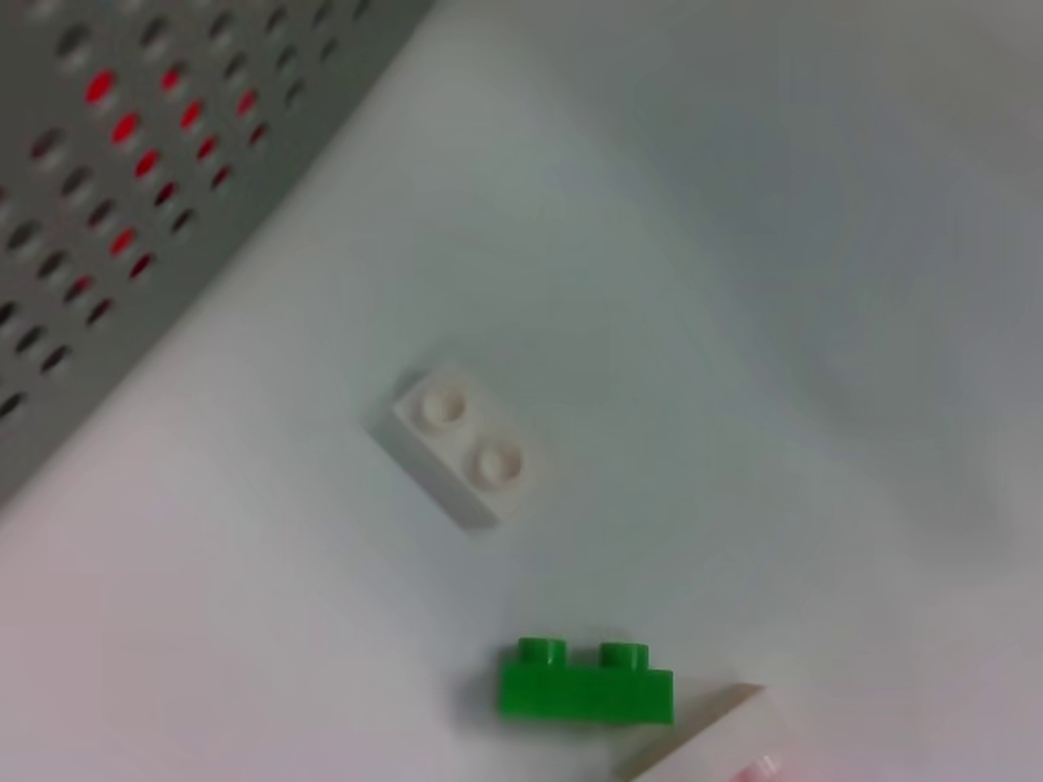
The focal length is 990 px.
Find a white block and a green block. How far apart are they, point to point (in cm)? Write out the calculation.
White block: at (465, 445), depth ≈ 19.4 cm
Green block: at (587, 681), depth ≈ 18.2 cm
Gap in the image plane ≈ 4.8 cm
Depth gap = 19.4 − 18.2 = 1.2 cm
Total distance = √(gap in the image plane² + depth gap²) = √(4.8² + 1.2²) = 4.9 cm
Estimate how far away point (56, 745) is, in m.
0.183
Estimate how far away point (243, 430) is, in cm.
19.9
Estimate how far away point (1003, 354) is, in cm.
21.4
